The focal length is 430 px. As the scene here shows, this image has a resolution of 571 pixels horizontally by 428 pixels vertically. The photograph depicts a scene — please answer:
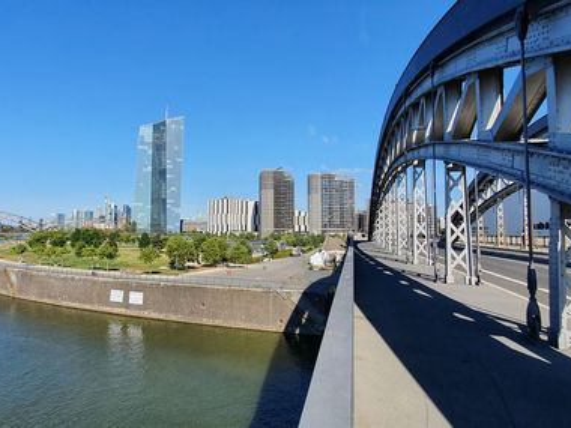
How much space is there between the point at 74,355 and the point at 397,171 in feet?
77.2

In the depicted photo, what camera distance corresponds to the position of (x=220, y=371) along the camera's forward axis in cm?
2024

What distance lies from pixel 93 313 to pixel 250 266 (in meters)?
19.6

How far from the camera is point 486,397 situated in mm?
5286

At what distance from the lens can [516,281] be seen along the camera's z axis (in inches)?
755

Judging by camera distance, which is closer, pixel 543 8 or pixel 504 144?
pixel 543 8

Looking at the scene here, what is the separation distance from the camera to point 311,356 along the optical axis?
2321cm

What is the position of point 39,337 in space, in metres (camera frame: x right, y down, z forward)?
(-14.93, 7.49, 24.73)

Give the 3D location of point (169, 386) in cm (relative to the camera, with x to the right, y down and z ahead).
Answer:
(-496, 731, 1774)

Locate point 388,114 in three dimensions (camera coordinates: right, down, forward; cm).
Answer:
(553, -542, 2414)

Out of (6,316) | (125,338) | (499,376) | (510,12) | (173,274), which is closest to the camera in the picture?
(499,376)

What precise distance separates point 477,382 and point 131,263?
164 ft

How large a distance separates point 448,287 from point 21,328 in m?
26.1

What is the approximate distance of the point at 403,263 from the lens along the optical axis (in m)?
26.8

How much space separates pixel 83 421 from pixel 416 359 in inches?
494

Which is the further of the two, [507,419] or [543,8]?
[543,8]

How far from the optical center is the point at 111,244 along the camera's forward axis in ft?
188

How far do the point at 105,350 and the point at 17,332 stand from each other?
7.48m

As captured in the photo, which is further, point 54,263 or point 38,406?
point 54,263

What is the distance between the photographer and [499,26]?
865 cm

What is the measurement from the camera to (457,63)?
11.2m

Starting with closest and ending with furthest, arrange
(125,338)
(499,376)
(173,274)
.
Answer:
(499,376), (125,338), (173,274)

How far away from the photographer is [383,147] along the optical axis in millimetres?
32312
